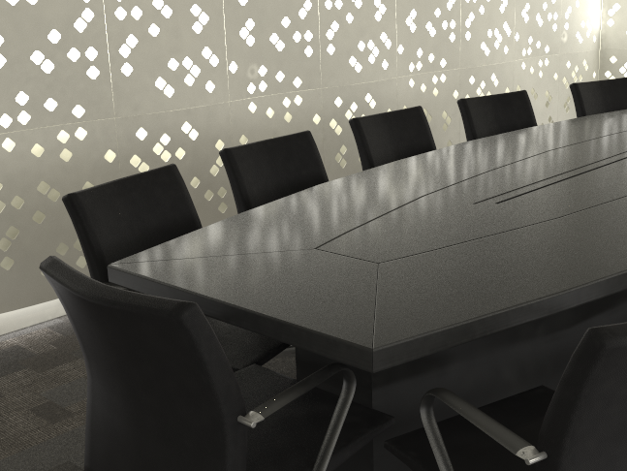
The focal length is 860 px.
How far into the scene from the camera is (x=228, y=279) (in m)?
1.69

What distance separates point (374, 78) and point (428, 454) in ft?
10.4

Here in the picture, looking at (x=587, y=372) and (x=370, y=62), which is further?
(x=370, y=62)

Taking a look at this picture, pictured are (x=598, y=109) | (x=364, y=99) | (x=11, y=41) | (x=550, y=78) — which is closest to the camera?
(x=11, y=41)

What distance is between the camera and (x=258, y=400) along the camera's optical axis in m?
1.77

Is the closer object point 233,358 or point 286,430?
point 286,430

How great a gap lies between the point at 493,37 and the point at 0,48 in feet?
10.4

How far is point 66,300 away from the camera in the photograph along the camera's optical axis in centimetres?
152

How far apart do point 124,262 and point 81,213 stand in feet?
0.93

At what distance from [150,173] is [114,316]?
101cm

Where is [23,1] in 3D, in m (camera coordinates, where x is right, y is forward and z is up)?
(-1.02, 3.04, 0.83)

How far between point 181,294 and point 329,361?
379 millimetres

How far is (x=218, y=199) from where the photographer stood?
3854mm

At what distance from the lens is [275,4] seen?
390 cm

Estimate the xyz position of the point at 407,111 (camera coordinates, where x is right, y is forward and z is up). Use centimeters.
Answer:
(37, 338, 49)

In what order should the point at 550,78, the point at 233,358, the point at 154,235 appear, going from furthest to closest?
1. the point at 550,78
2. the point at 154,235
3. the point at 233,358

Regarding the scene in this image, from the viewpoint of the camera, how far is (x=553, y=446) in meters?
1.21

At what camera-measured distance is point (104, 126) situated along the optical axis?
3373 millimetres

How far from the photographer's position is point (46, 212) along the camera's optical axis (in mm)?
3244

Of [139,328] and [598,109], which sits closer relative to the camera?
[139,328]

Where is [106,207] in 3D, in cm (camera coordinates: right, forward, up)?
(-52, 214, 7)

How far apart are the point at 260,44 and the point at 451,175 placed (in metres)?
1.63

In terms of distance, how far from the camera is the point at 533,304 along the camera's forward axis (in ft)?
4.96
